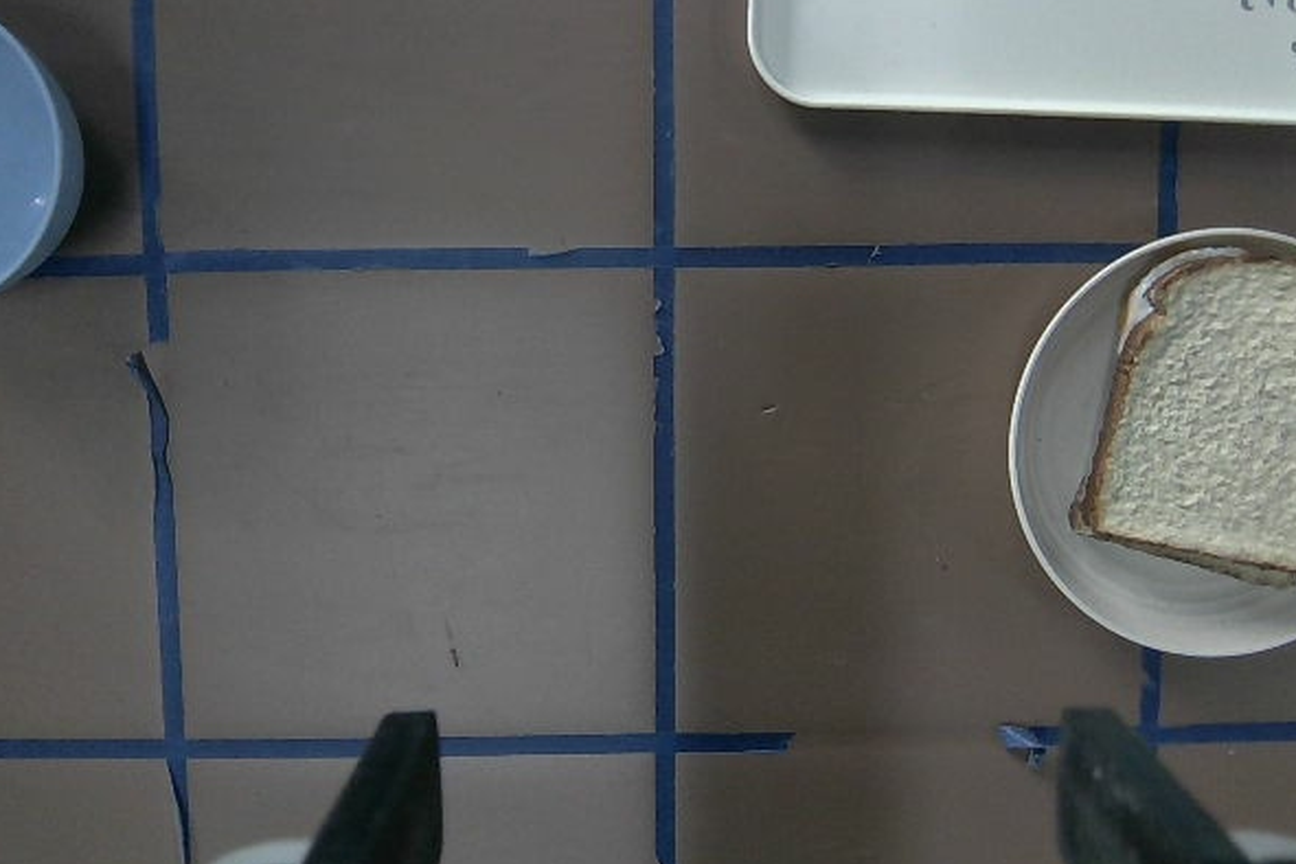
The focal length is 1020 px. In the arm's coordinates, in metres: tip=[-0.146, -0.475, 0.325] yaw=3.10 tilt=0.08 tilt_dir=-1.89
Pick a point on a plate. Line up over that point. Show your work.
Plate: pixel (1165, 604)
Where the gripper would land: (678, 469)
Gap right in the image ≈ 0.232 m
Gap up in the image ≈ -0.069 m
Image right, in the arm's axes = (cos(yaw), sin(yaw)) = (cos(3.10), sin(3.10)) = (-0.999, 0.042)
Image up, in the arm's axes = (-sin(yaw), cos(yaw)) = (-0.042, -0.999)
Move = gap right × image right + gap up × image up = 0.232 × (-0.999, 0.042) + (-0.069) × (-0.042, -0.999) = (-0.229, 0.079) m
Target = tip + move = (-0.146, -0.475) + (-0.229, 0.079) = (-0.375, -0.396) m
Distance to move = √((-0.229)² + 0.079²) = 0.242 m
Lined up to begin with (within 0.02 m)? 0.242 ≥ 0.02, so no
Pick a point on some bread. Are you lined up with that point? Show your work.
Bread: pixel (1213, 472)
Where the gripper would land: (678, 469)
Gap right in the image ≈ 0.236 m
Gap up in the image ≈ -0.001 m
Image right, in the arm's axes = (cos(yaw), sin(yaw)) = (cos(3.10), sin(3.10)) = (-0.999, 0.042)
Image up, in the arm's axes = (-sin(yaw), cos(yaw)) = (-0.042, -0.999)
Move = gap right × image right + gap up × image up = 0.236 × (-0.999, 0.042) + (-0.001) × (-0.042, -0.999) = (-0.236, 0.011) m
Target = tip + move = (-0.146, -0.475) + (-0.236, 0.011) = (-0.382, -0.464) m
Distance to move = √((-0.236)² + 0.011²) = 0.236 m
Lined up (within 0.02 m)? 0.236 ≥ 0.02, so no
